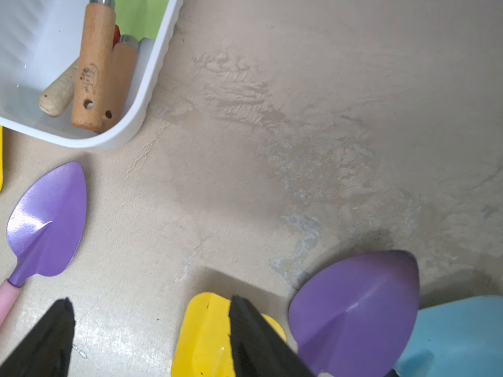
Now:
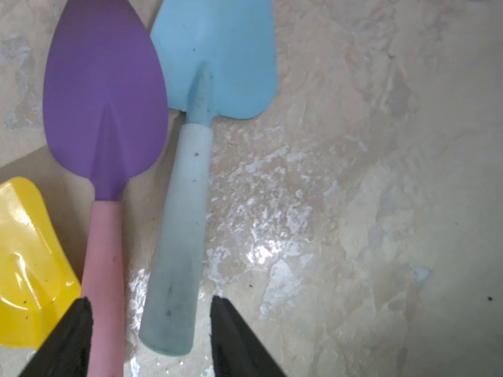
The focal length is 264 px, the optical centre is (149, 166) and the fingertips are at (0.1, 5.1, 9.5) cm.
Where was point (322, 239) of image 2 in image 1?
out of view
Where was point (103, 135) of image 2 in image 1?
[330, 330]
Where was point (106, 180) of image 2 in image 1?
[315, 363]
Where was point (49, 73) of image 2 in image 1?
[328, 271]
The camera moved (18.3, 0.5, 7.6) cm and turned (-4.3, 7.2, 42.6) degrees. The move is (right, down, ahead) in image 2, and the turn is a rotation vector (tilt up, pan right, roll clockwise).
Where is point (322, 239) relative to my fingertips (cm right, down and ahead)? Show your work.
Same point in image 1: out of view, so can't triangulate
Estimated depth: about 14.6 cm
Right of the camera: about 9.6 cm
Down from the camera: about 3.8 cm
From the fingertips = (right, down, depth) - fingertips = (9.6, 3.8, 14.6) - (0.1, 5.1, 9.5) = (9.5, -1.3, 5.1) cm
Between the fingers? no
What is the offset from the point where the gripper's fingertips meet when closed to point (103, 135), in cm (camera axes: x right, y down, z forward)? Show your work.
Same point in image 1: (330, 330)
Lens distortion: small
Corrected for the turn = (330, 330) rotated by (4.3, -7.2, -42.6) degrees = (332, 158)
Parallax in x = 332 - 103 = 229 px
Pixels from centre = 332 - 149 = 183 px
Depth = (focal length * move right - pixels from centre * move ahead) / parallax = (264 * 18.3 - 183 * 7.6) / 229 = (4831.2 - 1390.8) / 229 = 3440.4 / 229 = 15.0 cm
Right of the camera = (x - centre x) * depth / focal length = (103 - 149) * 15.0 / 264 = -2.6 cm
Down from the camera = (y - centre y) * depth / focal length = (135 - 166) * 15.0 / 264 = -1.8 cm
From the fingertips = (right, down, depth) - fingertips = (-2.6, -1.8, 15.0) - (0.1, 5.1, 9.5) = (-2.7, -6.9, 5.5) cm
Between the fingers? no
